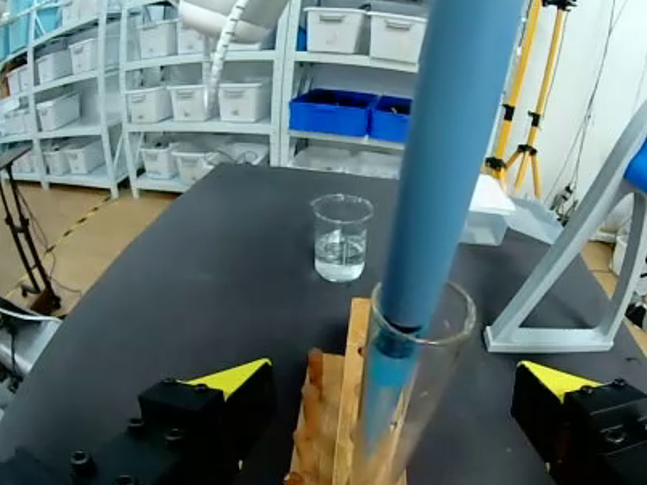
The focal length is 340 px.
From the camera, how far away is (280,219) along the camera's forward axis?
50.7 cm

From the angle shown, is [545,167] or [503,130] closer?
[503,130]

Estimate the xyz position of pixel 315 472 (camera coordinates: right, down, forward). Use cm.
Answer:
(-1.4, 15.1, 18.8)

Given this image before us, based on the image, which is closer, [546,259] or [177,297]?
[546,259]

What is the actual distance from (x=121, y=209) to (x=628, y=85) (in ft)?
12.403

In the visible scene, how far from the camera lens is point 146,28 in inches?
63.57

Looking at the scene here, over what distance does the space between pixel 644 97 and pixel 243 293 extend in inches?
116.09

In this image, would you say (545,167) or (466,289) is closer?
(466,289)

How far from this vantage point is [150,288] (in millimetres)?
366

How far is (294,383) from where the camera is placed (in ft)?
0.896

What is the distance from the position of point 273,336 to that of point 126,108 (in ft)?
7.467

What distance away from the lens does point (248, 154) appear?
202.2cm

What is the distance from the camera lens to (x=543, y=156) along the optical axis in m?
1.996

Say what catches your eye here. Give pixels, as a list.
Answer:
- test tube (415, 371)

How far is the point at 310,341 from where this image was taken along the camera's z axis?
314mm

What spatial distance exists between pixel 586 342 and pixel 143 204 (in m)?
2.460

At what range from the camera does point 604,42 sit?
1425 mm

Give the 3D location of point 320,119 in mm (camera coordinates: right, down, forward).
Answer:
(-35, -623, 1658)
